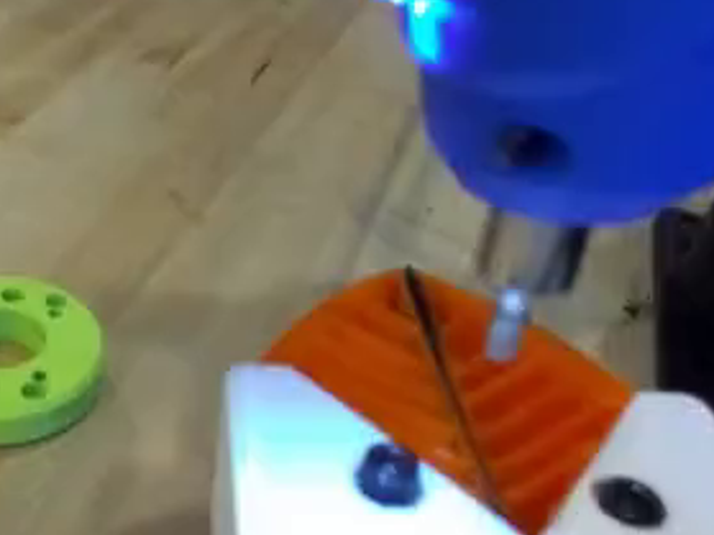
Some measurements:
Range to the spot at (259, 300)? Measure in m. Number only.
0.458
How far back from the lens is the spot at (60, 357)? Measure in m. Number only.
0.366
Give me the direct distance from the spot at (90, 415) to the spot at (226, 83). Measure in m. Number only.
0.344
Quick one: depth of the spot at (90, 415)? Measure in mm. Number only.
370
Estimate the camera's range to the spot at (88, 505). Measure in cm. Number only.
33.5
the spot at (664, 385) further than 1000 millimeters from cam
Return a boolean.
false
